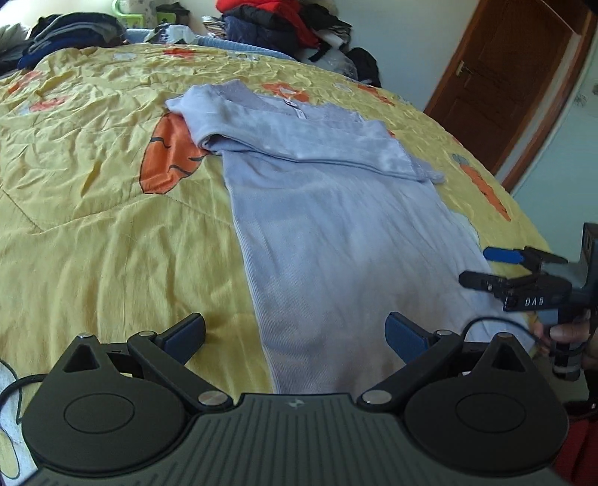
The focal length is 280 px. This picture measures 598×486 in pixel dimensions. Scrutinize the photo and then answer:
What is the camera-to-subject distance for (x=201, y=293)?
161 mm

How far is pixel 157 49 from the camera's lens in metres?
0.538

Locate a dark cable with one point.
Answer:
(20, 381)

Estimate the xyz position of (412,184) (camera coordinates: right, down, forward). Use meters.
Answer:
(0.160, -0.088, 0.354)

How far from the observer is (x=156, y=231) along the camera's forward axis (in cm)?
17.7

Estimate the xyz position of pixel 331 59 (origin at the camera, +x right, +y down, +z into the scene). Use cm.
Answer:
(23.4, -123.7, 152.3)

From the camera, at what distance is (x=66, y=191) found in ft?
0.538

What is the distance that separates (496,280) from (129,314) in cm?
30.3

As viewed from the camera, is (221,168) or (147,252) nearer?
(147,252)

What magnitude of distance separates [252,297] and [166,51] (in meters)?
0.687

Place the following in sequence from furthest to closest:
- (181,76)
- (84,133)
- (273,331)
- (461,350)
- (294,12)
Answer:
(294,12) > (181,76) > (84,133) > (273,331) > (461,350)

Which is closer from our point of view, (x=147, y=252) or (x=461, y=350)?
(x=461, y=350)

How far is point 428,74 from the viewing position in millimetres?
1745

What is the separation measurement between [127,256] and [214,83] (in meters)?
0.363

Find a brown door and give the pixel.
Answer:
[511,82]

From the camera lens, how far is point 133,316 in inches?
5.30

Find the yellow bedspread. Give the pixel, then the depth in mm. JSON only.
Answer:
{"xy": [93, 179], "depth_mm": 183}

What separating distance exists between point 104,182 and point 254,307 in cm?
16.1

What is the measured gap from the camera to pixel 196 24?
1.804 meters

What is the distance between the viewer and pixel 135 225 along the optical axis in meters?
0.173
